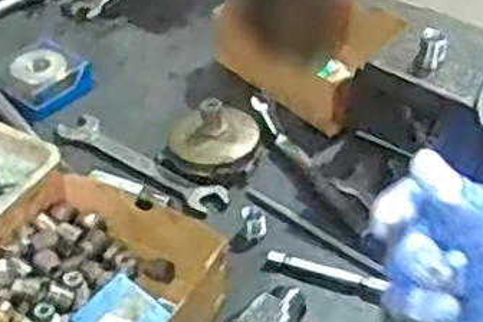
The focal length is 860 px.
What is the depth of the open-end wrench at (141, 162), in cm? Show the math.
Opposite edges: (63, 124), (222, 210)
Actual size across the line of sight ≈ 15.2 cm
Size in pixels = √((222 − 63)² + (210 − 124)²) = 181 px
Distance from the camera = focal length × actual size ÷ size in pixels = 860 × 15.2 ÷ 181 = 72.2 cm
